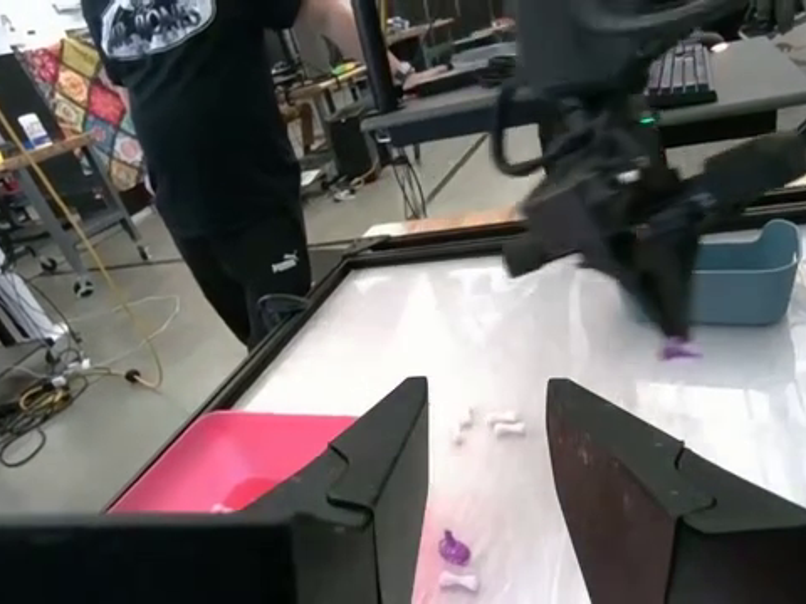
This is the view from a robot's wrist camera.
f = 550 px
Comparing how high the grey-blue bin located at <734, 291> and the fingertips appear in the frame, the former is higher.
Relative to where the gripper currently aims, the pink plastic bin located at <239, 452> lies 176 millimetres to the left and 209 millimetres down.
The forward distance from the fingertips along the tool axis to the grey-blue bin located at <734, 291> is 332 millimetres.
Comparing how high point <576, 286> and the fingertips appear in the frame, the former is higher.
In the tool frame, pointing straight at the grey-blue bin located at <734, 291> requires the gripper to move down.
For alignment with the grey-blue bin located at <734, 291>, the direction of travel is right.
